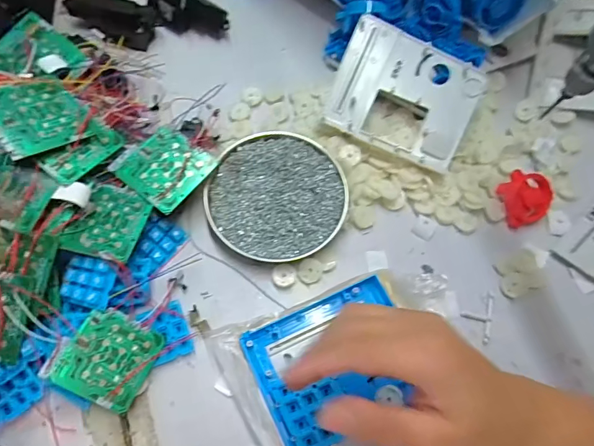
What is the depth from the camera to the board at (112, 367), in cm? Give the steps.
Edge pixels: (126, 315), (82, 399)
True size across the line of sight ≈ 8.0 cm
Size in pixels = √((126 − 82)² + (399 − 315)²) = 95 px
Focal length ≈ 420 px
Distance = focal length × true size ÷ size in pixels = 420 × 8.0 ÷ 95 = 35.4 cm
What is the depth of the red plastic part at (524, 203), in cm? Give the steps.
Edge pixels: (516, 169), (516, 229)
True size across the line of sight ≈ 6.0 cm
Size in pixels = 229 − 169 = 60 px
Distance = focal length × true size ÷ size in pixels = 420 × 6.0 ÷ 60 = 42.0 cm
